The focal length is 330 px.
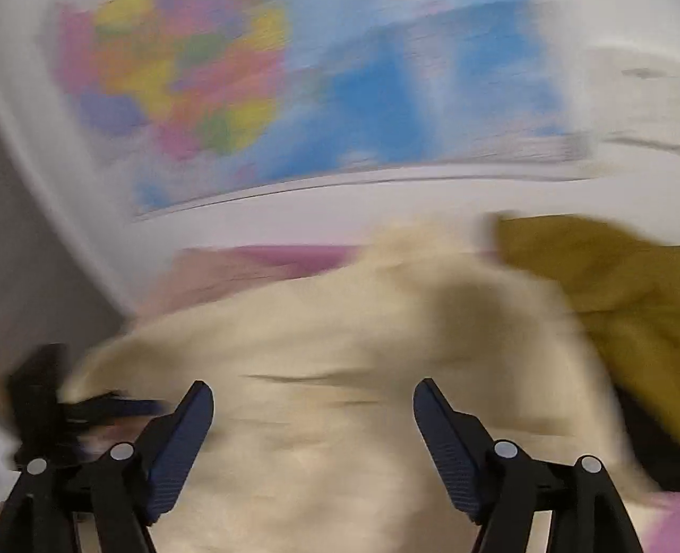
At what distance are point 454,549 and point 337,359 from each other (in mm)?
205

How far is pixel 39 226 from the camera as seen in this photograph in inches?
37.28

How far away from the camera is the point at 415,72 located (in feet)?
0.854

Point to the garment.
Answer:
[638, 298]

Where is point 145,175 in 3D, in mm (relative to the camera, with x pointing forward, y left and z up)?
(551, 383, 212)

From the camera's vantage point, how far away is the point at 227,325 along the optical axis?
376 millimetres

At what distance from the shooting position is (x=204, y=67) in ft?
1.091

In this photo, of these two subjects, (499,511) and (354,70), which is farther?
(354,70)

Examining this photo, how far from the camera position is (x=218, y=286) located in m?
0.490

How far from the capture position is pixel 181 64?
335 mm

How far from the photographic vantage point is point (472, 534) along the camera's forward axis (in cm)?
16.0

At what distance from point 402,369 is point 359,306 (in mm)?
91

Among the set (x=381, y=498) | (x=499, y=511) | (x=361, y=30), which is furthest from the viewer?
(x=361, y=30)

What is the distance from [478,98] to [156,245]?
0.764 m

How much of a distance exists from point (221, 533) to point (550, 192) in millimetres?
444

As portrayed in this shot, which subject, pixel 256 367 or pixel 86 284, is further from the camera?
pixel 86 284

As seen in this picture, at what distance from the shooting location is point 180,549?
0.191 metres

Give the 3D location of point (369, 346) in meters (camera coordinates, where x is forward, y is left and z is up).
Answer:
(0.313, -0.029, -0.068)
